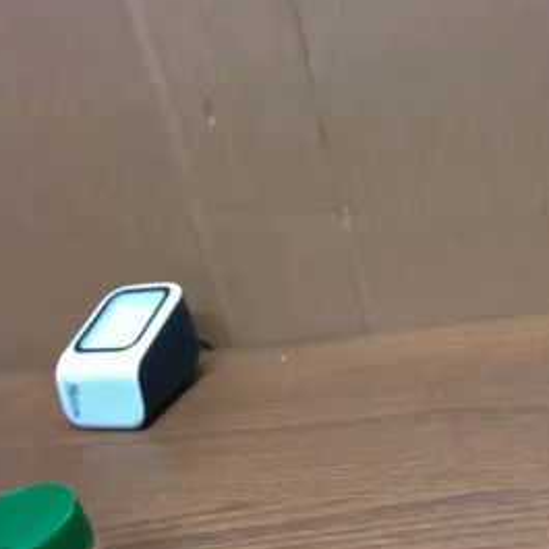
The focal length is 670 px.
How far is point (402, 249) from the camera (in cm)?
62.1
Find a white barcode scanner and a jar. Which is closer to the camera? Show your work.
White barcode scanner: pixel (125, 369), depth: about 55.1 cm
Jar: pixel (30, 531), depth: about 31.3 cm
Comparison: 31.3 < 55.1
Closer to the camera: jar
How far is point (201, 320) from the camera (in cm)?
70.0
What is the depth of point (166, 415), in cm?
58.7
